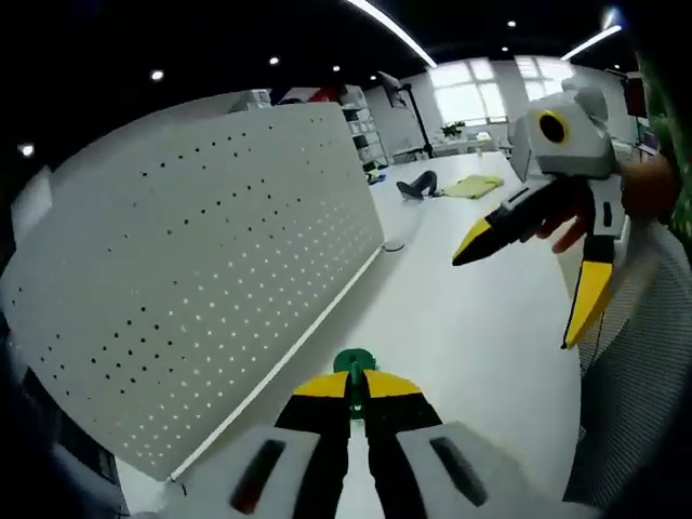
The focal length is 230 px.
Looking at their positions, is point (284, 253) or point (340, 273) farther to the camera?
point (340, 273)

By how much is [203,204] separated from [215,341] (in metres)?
0.173

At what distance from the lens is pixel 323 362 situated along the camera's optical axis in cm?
31.7

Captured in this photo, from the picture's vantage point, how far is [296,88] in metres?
3.225

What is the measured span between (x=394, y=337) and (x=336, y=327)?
0.349 ft

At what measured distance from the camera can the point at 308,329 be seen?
15.48 inches

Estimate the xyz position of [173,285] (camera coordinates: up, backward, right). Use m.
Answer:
(-0.025, -0.203, -0.205)

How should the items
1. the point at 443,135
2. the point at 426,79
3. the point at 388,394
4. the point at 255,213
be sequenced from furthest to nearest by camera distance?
the point at 426,79
the point at 443,135
the point at 255,213
the point at 388,394

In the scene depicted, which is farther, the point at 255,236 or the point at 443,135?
the point at 443,135

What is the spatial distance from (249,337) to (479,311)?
336 mm

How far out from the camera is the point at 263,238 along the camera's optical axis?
0.307m

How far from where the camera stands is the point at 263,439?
0.049 meters

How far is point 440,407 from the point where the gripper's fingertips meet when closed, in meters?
0.166

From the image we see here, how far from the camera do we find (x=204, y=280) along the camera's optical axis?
238mm

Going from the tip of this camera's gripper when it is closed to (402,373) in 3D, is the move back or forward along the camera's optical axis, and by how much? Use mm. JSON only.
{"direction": "forward", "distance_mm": 136}

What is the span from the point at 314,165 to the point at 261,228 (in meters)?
0.158

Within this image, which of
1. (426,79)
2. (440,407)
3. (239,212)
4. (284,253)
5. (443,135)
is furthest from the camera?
(426,79)

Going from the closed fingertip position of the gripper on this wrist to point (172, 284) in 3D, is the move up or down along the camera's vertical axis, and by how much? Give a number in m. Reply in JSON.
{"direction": "up", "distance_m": 0.027}

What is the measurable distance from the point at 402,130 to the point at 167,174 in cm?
541.3

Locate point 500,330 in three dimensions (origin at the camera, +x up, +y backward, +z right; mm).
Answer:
(-90, -255, 202)

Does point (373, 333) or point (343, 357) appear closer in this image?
point (343, 357)

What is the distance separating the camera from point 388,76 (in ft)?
4.992

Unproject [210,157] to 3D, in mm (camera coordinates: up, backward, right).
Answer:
(137, -228, -182)

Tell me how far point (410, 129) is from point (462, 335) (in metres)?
5.325

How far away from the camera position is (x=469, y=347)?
254mm

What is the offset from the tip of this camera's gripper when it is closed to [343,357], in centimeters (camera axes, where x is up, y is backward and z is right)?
(-0.4, -0.3, -0.3)

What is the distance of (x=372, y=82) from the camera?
4.266m
